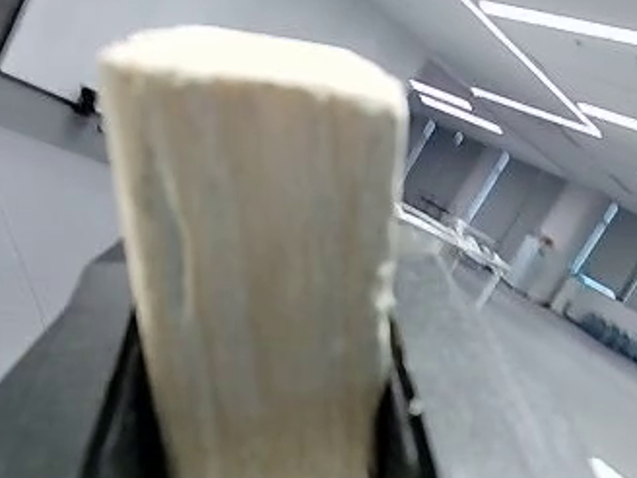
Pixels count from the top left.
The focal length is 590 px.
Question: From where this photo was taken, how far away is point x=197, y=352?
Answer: Close to 0.06 m.

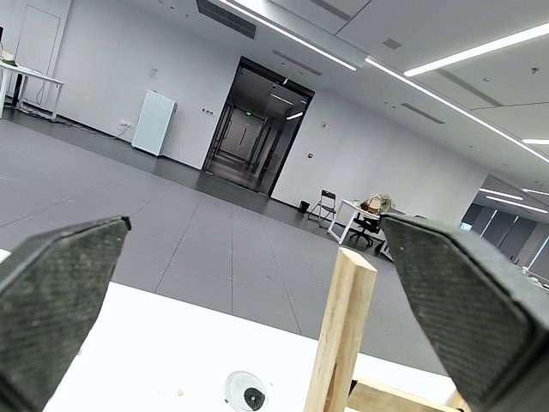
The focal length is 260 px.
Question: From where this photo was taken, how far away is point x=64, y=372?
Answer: Close to 0.06 m.

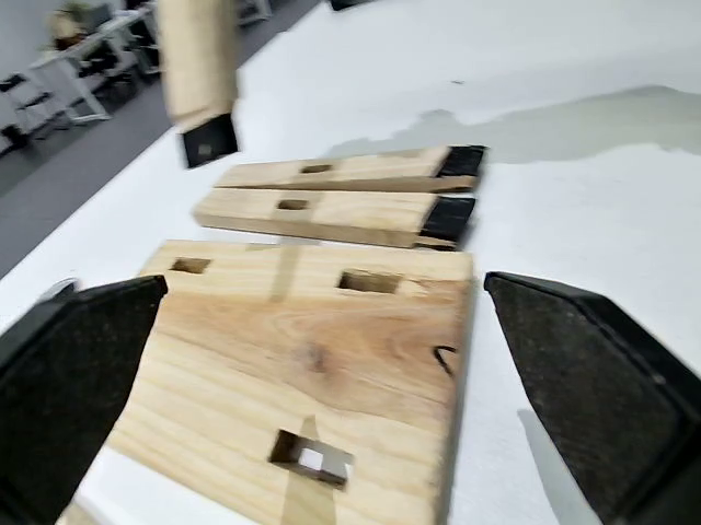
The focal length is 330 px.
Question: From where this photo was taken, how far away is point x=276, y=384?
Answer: Close to 0.16 m.

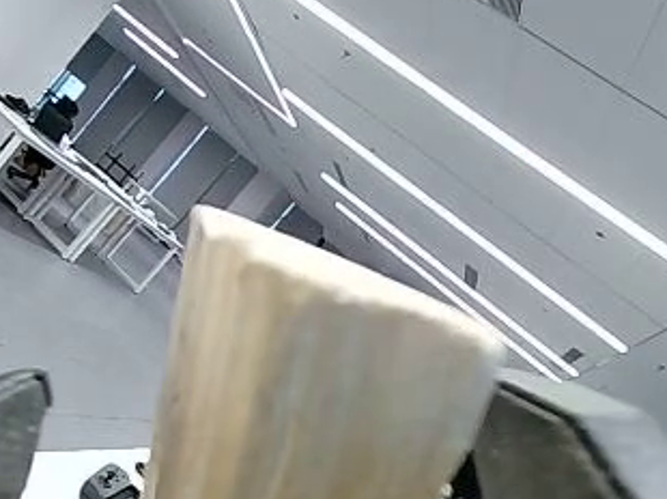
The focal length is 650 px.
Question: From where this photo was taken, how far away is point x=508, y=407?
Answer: Close to 0.08 m.

